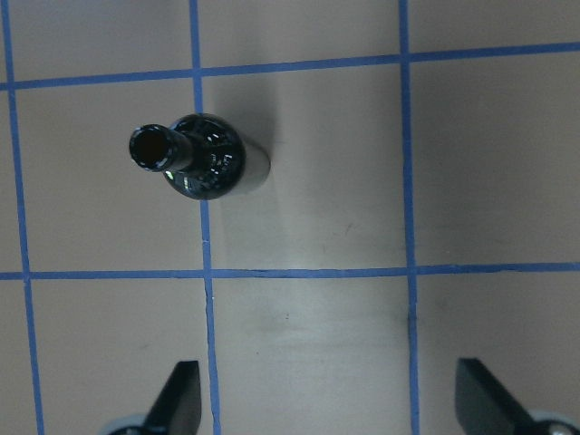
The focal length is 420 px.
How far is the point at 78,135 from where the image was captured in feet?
1.684

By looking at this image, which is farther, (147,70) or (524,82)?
(147,70)

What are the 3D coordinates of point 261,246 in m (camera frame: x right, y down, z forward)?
(-0.039, 0.035, 0.500)

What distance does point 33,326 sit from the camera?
537 millimetres

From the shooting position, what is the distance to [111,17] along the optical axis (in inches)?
19.62

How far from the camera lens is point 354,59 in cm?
47.4

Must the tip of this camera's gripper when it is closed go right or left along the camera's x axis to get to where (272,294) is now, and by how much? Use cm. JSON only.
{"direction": "left", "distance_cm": 3.8}

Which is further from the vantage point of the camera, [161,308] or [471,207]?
[161,308]

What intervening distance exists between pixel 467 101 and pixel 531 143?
8.5cm

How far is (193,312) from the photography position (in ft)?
1.686

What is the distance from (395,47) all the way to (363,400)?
411 mm

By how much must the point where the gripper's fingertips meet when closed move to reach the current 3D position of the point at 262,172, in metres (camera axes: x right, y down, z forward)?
(-0.046, -0.106, 0.288)

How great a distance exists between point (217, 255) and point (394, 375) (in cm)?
25.4

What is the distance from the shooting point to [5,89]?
519 mm

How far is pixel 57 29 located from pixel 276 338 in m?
0.459

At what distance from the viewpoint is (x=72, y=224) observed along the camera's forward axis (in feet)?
1.713

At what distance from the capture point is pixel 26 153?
0.521m

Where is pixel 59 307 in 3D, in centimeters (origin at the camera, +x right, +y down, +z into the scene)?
(-29.8, 11.5, 53.1)

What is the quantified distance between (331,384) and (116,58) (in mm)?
469

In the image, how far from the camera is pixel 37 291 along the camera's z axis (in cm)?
53.3

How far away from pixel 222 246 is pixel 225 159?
0.201 meters

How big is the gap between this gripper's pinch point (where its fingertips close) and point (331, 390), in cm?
37.6

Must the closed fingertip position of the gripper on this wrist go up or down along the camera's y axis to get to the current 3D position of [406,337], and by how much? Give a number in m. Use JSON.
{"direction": "down", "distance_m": 0.083}

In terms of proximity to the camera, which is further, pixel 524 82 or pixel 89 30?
pixel 89 30

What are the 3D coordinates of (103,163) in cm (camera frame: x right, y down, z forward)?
(-23.3, -6.5, 51.3)
